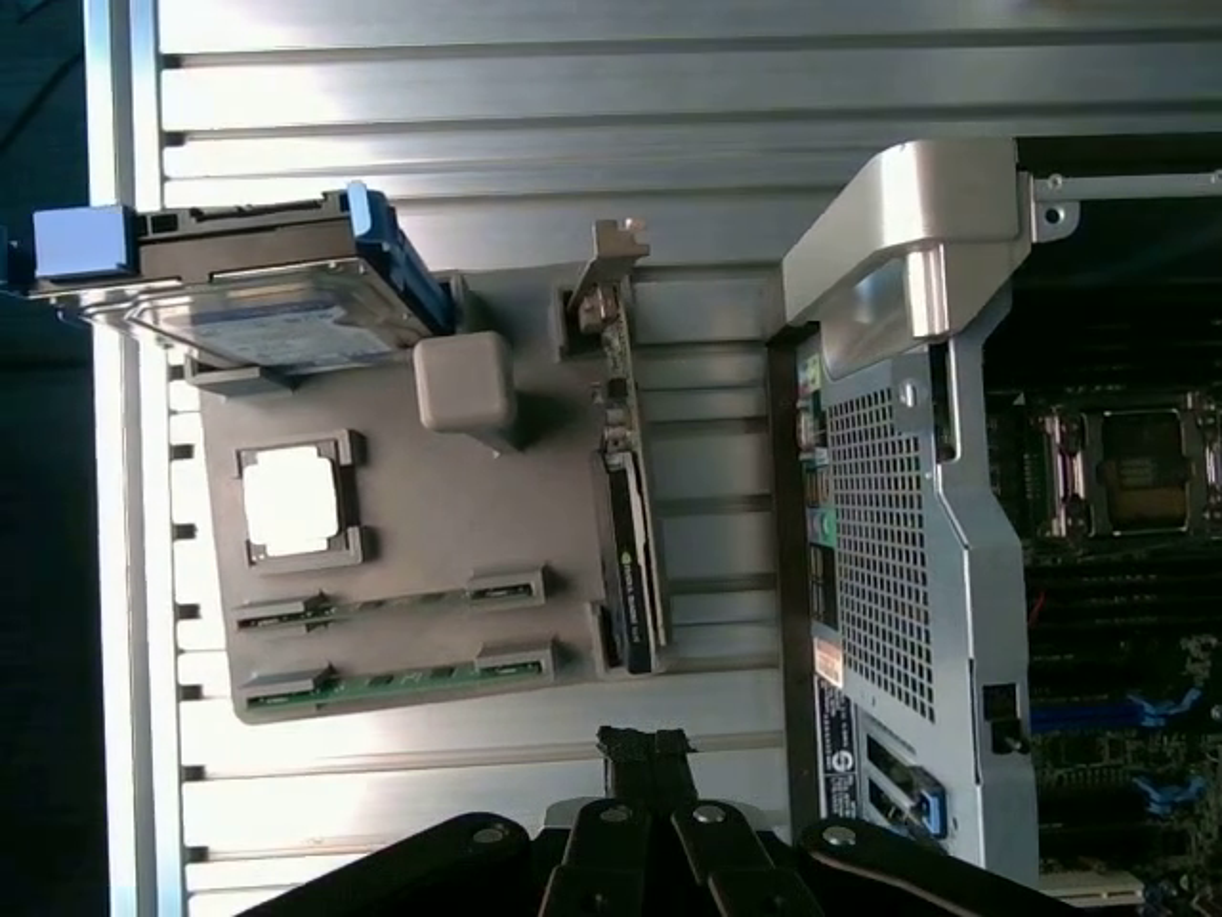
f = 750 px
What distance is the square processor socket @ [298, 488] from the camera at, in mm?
roughly 353 millimeters

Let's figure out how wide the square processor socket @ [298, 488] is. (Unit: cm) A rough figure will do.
roughly 5 centimeters

